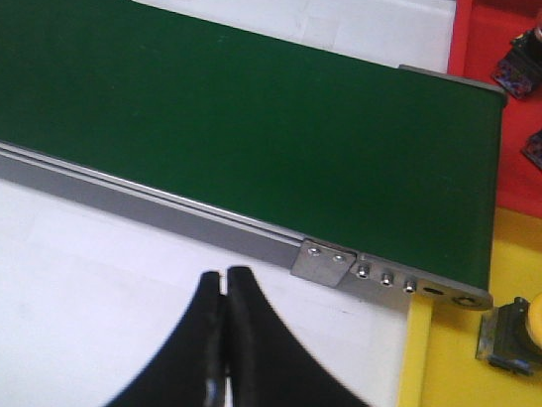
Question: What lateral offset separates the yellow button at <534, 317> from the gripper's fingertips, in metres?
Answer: 0.169 to the right

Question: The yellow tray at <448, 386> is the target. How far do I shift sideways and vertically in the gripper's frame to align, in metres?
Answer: 0.145 to the right / 0.173 down

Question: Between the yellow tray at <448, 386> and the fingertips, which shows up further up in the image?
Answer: the fingertips

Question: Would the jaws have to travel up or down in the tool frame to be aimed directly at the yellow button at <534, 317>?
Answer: down

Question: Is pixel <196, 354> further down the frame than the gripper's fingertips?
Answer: yes

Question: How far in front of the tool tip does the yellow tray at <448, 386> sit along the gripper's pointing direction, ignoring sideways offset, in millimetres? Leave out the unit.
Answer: 157

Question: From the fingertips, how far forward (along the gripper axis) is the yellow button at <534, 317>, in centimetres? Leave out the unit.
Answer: 13.0

